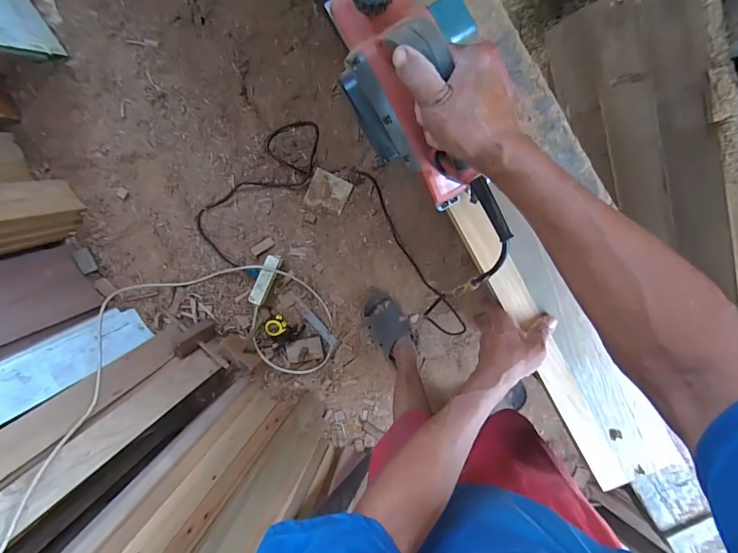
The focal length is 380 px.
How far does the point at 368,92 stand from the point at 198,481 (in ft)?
3.254

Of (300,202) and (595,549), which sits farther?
(300,202)

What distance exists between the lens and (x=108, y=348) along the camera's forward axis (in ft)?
3.592

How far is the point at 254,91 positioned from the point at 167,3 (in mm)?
353

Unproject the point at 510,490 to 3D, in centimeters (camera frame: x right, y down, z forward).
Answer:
(20.2, 31.0, 55.8)

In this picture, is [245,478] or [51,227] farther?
[51,227]

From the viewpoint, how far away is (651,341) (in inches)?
10.49

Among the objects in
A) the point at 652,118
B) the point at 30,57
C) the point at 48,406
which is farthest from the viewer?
the point at 30,57

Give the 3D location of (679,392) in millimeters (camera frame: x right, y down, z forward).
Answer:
(204, 77, 260)

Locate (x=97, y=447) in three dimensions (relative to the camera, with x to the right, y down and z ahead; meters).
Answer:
(-0.658, 0.414, 0.884)

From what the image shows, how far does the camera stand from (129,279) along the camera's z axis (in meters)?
1.221

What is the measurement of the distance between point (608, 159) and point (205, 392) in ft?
4.520

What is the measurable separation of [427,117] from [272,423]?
43.86 inches

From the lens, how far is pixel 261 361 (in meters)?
1.251

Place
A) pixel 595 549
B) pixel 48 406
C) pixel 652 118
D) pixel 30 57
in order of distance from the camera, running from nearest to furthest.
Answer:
pixel 595 549 < pixel 652 118 < pixel 48 406 < pixel 30 57

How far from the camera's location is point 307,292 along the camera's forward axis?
1189 millimetres

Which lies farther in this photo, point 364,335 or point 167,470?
point 364,335

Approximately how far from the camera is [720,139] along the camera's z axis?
63.1cm

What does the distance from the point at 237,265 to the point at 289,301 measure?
0.654 feet

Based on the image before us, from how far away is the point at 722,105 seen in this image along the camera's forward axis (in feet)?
1.990

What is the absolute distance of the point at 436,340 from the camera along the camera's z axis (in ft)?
4.055

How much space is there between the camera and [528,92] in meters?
0.508

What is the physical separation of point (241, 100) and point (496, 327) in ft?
3.322
